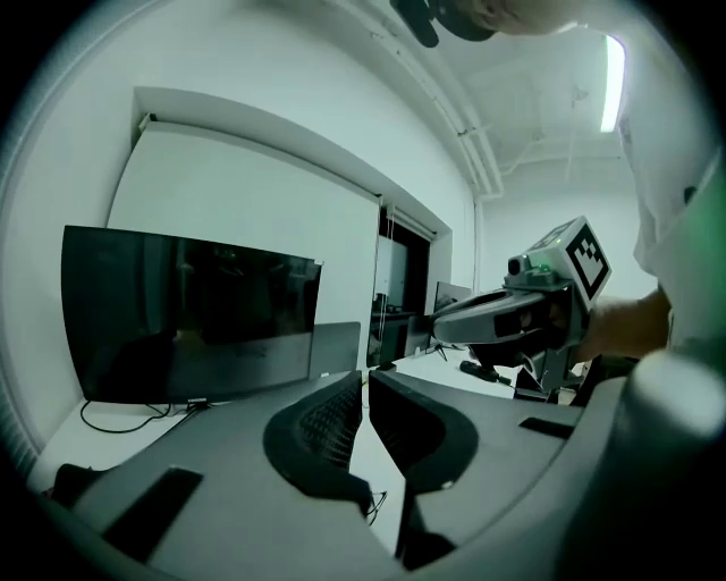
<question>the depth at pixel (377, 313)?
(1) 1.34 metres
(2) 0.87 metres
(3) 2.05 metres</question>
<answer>(1) 1.34 metres</answer>
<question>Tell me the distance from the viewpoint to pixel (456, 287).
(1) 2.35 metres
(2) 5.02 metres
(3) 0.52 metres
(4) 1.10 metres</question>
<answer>(4) 1.10 metres</answer>
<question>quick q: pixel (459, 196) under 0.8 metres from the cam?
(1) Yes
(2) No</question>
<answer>(2) No</answer>
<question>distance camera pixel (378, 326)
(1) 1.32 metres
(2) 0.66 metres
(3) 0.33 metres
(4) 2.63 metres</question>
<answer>(1) 1.32 metres</answer>
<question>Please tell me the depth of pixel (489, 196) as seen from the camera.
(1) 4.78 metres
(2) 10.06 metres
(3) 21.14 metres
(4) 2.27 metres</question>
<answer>(4) 2.27 metres</answer>
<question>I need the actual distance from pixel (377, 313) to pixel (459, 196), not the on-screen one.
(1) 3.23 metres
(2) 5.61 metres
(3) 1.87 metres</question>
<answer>(3) 1.87 metres</answer>
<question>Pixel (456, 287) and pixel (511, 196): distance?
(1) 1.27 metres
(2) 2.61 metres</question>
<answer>(2) 2.61 metres</answer>
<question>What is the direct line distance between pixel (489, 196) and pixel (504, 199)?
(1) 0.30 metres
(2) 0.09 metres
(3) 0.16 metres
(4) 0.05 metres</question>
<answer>(1) 0.30 metres</answer>
